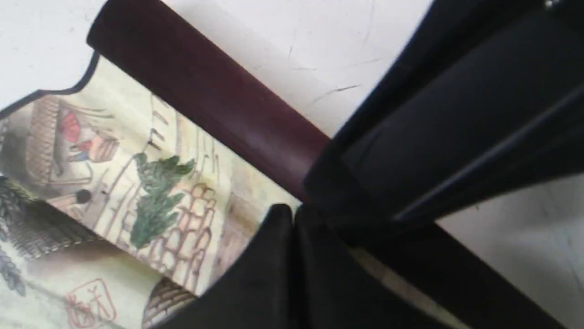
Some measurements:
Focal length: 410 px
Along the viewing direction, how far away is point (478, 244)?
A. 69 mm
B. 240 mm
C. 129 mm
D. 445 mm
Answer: C
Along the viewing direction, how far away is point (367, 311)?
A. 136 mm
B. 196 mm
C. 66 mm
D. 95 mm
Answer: C
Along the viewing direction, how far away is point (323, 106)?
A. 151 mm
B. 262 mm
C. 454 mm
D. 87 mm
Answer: A
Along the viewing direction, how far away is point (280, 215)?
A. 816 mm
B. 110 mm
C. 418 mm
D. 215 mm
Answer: B
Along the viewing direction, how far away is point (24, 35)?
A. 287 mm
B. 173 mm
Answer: B
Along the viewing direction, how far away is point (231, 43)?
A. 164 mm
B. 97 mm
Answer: A
